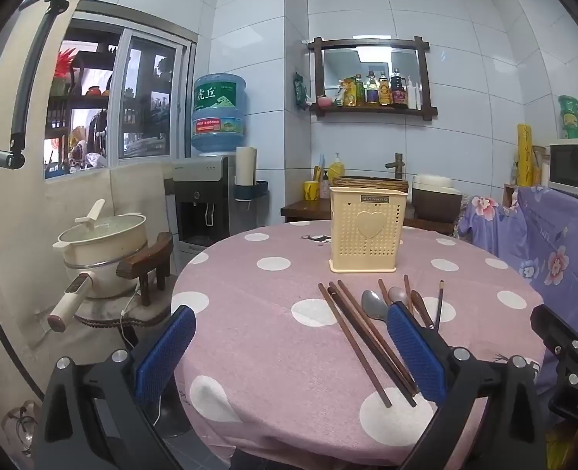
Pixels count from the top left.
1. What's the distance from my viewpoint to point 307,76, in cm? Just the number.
125.0
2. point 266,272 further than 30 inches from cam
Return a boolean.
false
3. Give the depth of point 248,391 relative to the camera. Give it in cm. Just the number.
18.9
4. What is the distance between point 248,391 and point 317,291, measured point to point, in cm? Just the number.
21.4
